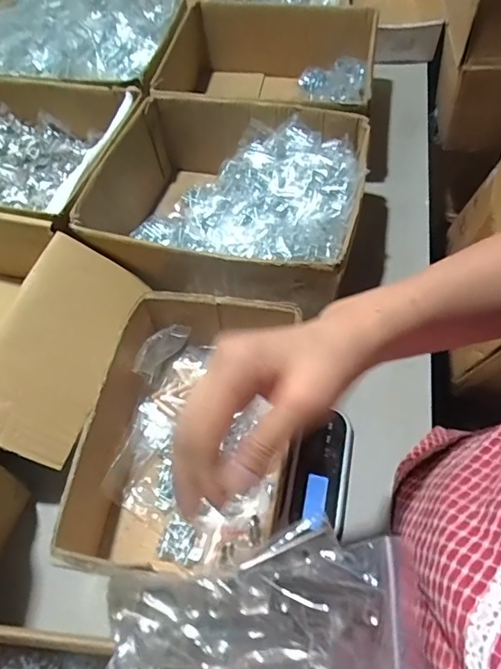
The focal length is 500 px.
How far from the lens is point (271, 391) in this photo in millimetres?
275

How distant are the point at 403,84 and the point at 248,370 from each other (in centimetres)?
84.5

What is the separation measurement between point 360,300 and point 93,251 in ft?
1.17

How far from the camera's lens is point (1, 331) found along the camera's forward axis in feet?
1.58

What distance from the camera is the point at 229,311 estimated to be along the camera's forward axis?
0.49m

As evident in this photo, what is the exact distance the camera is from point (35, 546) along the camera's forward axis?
0.50 meters

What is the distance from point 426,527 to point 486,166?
0.83 meters

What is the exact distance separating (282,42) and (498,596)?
0.91m

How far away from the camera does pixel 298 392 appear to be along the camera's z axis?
0.27 meters

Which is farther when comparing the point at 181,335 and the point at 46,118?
the point at 46,118

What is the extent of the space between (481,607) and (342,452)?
10.53 inches

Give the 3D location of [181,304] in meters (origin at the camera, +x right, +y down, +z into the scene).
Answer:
(-0.069, -0.030, 0.497)

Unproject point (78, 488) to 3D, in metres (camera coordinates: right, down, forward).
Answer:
(-0.144, 0.129, 0.418)

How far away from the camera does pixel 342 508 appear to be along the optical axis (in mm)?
499

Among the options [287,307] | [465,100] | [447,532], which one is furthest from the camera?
[465,100]

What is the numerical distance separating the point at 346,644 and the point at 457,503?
12.1 cm

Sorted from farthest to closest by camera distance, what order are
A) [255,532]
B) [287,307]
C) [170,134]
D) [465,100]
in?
[465,100]
[170,134]
[287,307]
[255,532]

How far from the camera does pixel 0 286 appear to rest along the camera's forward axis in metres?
0.68

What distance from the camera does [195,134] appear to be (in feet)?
2.41

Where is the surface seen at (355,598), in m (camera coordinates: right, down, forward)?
(0.056, 0.141, 0.266)

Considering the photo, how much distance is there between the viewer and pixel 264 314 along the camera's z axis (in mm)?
489

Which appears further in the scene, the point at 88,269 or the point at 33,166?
the point at 33,166
